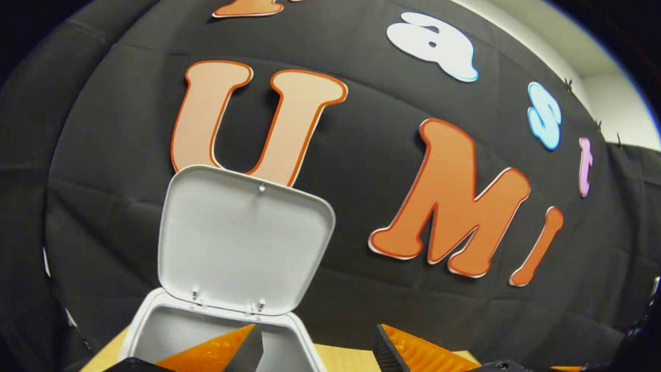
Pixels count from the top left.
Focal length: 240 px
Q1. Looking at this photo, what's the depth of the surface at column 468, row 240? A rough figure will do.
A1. Approximately 46 cm

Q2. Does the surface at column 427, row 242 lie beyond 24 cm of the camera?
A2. Yes

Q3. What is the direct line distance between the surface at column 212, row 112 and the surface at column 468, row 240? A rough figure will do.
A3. Approximately 61 cm

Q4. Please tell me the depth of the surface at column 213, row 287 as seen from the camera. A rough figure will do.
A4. Approximately 26 cm

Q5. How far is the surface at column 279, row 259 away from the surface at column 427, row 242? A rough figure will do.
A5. Approximately 33 cm

